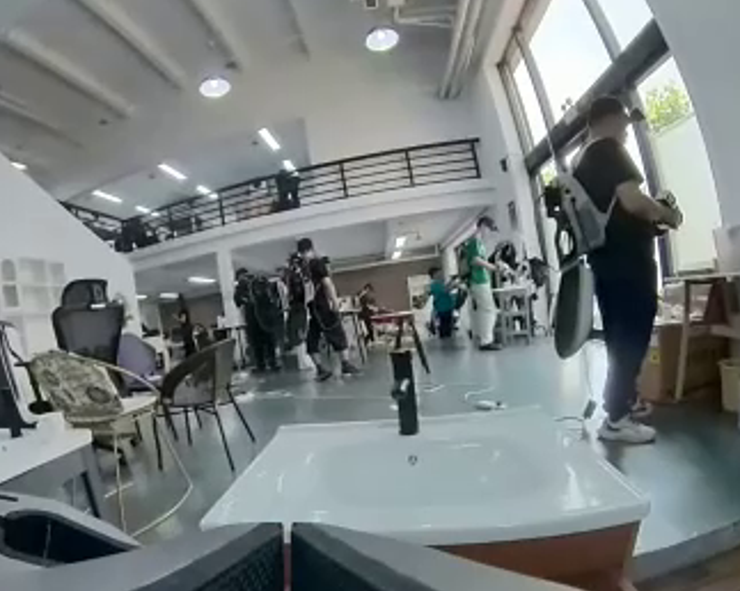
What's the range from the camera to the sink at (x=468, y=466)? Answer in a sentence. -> Relative to the camera, the sink at (x=468, y=466) sits at a depth of 62 cm.
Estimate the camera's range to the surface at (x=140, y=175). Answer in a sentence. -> The z-distance from the camera to the surface at (x=140, y=175) is 642 cm.
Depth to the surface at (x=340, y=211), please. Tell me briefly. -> The camera depth at the surface at (x=340, y=211) is 648 cm.
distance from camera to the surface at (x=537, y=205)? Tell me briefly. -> The surface at (x=537, y=205) sits 520 cm from the camera.
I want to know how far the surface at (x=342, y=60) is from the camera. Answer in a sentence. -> The image puts the surface at (x=342, y=60) at a depth of 636 cm.
